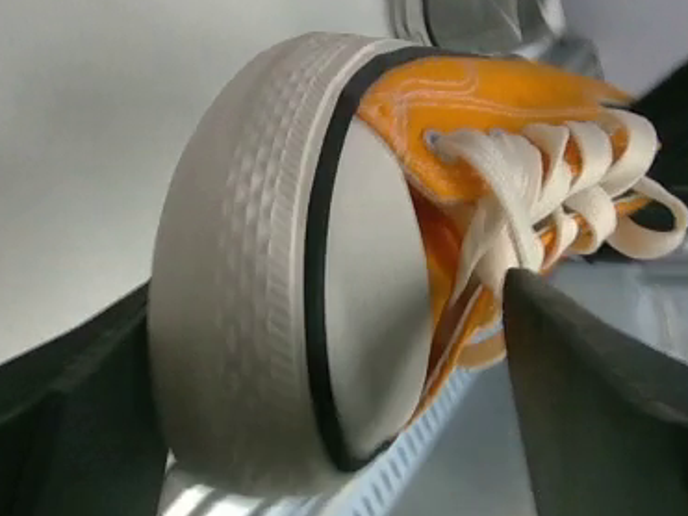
What depth does the camera see the surface at (x=230, y=346) at? A rough figure will do.
Answer: about 11 cm
What depth does the camera see the surface at (x=299, y=71) at? A rough figure will do.
Answer: about 12 cm
What depth does the camera see the surface at (x=455, y=175) at? A rough figure will do.
Answer: about 14 cm
What depth does the camera see the surface at (x=364, y=281) at? A rough figure will do.
Answer: about 12 cm
What depth does the camera see the surface at (x=438, y=273) at? A rough figure will do.
Answer: about 15 cm
What depth does the camera see the surface at (x=395, y=310) at? A rough figure will do.
Answer: about 13 cm
Need depth of the surface at (x=229, y=164) from the camera. A rough figure will do.
Answer: about 11 cm
Report the point-to-point distance between the surface at (x=455, y=175) and the surface at (x=364, y=281). A rough figure will do.
Answer: about 3 cm
